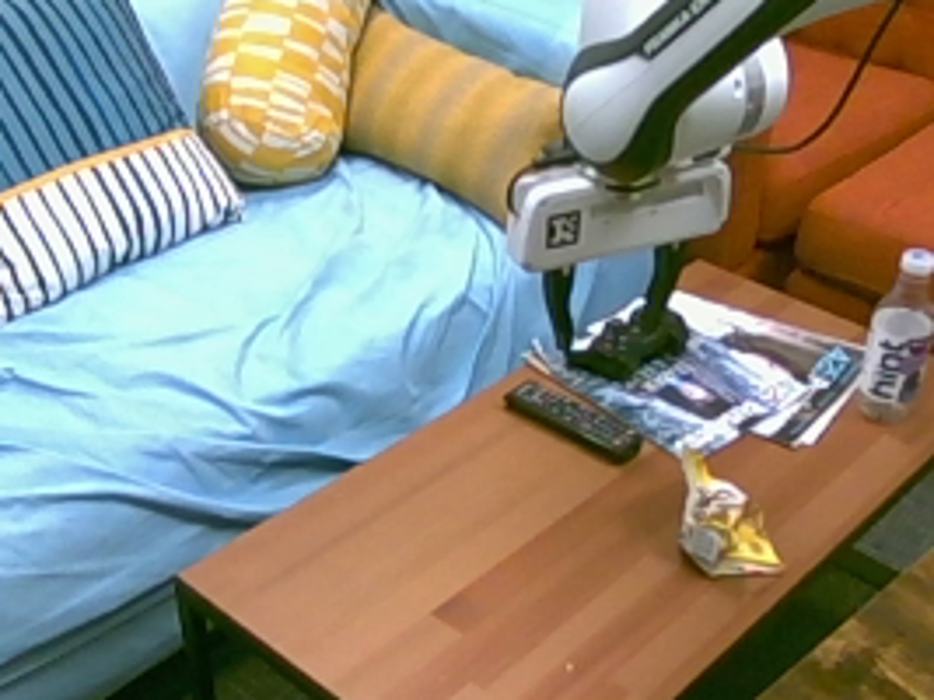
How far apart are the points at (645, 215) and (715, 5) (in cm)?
31.0
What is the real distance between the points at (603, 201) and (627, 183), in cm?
15.6
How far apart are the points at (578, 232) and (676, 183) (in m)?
0.095
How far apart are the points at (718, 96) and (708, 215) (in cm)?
22.6
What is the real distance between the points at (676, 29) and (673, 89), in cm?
3.8
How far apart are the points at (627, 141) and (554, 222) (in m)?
0.188
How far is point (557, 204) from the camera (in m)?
1.120
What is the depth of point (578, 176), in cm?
112.7
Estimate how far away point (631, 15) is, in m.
1.031
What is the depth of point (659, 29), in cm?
90.2
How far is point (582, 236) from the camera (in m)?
1.148
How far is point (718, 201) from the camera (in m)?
1.186
